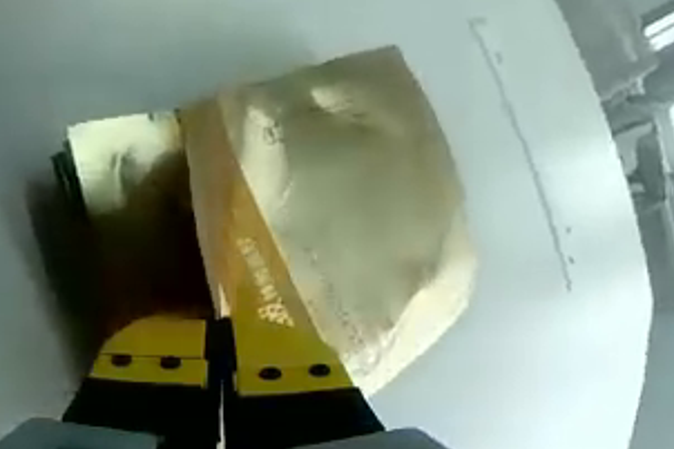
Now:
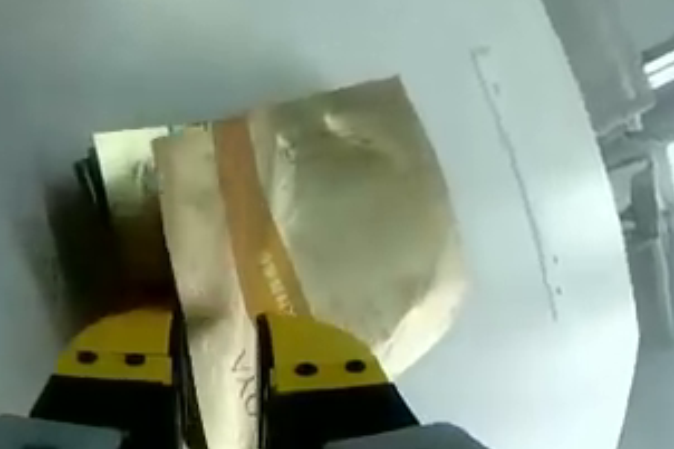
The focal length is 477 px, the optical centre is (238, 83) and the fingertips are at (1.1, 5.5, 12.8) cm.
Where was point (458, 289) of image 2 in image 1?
[470, 267]
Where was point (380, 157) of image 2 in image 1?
[376, 132]
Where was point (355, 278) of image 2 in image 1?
[353, 262]
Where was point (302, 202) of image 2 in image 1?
[290, 183]
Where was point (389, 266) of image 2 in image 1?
[390, 248]
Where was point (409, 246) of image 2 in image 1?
[412, 226]
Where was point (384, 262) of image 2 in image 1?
[385, 243]
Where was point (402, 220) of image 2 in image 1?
[404, 197]
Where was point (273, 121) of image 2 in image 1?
[252, 100]
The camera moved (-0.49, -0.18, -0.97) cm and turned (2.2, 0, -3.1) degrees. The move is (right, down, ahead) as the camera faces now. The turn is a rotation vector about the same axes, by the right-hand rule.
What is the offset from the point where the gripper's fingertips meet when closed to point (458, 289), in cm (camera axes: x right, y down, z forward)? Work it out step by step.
Match in image 1: (470, 267)
Lens distortion: too large to triangulate
Estimated depth ≈ 19.8 cm
Right of the camera ≈ 10.7 cm
Down from the camera ≈ 10.0 cm
Offset = (right, down, depth) - fingertips = (10.7, 10.0, 19.8) - (1.1, 5.5, 12.8) = (9.6, 4.5, 7.0) cm
Would closing now pinch that exact spot? no
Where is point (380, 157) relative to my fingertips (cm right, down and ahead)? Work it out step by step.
Match in image 1: (376, 132)
Lens distortion: small
With the camera's turn undone = (376, 132) rotated by (-2.2, 0, 3.1) degrees = (373, 158)
Shift in x = 373 - 380 = -7 px, too small to triangulate
Estimated depth ≈ 19.5 cm
Right of the camera ≈ 6.1 cm
Down from the camera ≈ 3.2 cm
Offset = (right, down, depth) - fingertips = (6.1, 3.2, 19.5) - (1.1, 5.5, 12.8) = (5.0, -2.3, 6.7) cm
Would closing now pinch that exact spot? no
